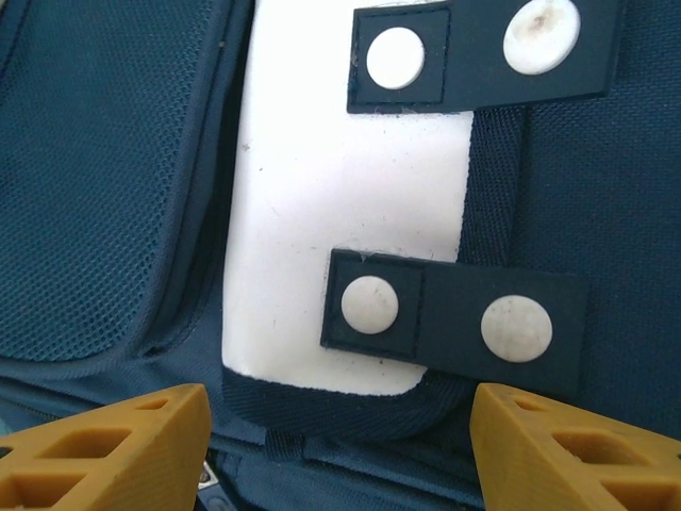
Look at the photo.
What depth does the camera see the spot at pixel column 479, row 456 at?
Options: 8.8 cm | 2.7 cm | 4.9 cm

8.8 cm

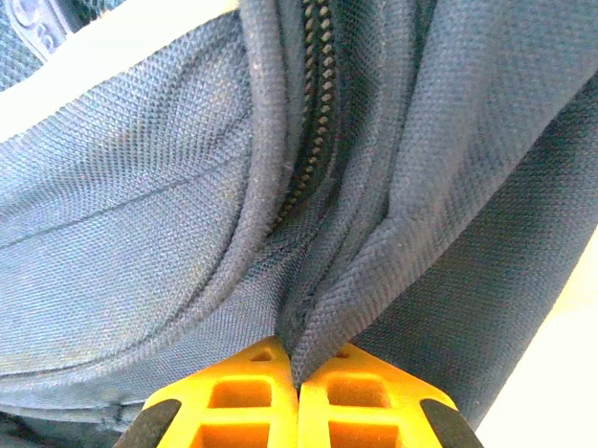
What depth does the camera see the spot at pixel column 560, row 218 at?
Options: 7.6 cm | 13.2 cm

7.6 cm

